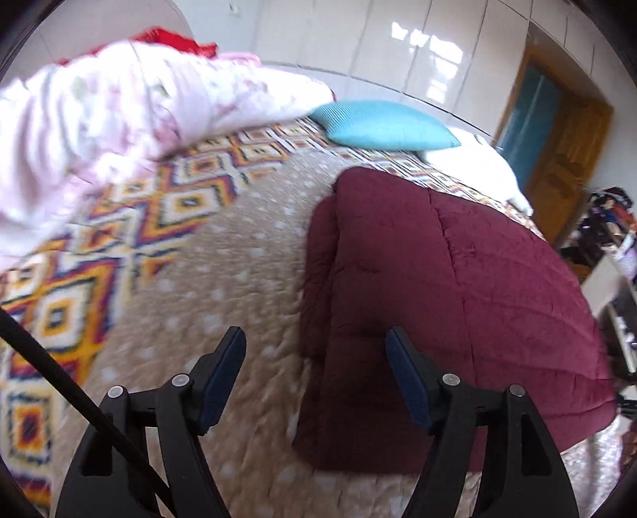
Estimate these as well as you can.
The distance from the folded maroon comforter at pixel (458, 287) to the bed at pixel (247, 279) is 181 mm.
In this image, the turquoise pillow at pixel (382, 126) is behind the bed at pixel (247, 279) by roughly 373 mm.
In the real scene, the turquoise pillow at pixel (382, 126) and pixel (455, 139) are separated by 251 mm, point to point.
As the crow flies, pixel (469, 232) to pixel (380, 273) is 137 mm.
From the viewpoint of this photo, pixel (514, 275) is 189 mm away.
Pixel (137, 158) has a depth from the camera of 300 mm.
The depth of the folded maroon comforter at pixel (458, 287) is 170 mm.
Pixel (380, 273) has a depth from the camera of 163 mm.
